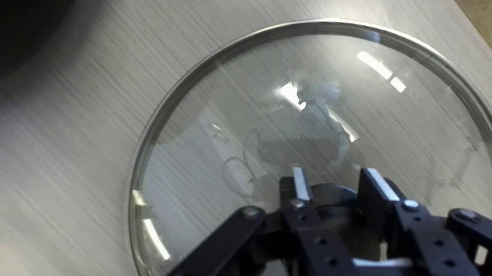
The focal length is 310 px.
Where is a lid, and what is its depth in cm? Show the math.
Position in the image: (328, 95)
Opposite edges: (133, 169), (489, 110)
Apparent size = √((489 - 133)² + (169 - 110)²) = 361 px
Real size ≈ 23.1 cm
Depth = focal length × real size / apparent size = 310 × 23.1 / 361 = 19.8 cm
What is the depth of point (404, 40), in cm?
19.5
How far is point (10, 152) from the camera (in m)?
0.204
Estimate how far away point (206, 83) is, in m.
0.198
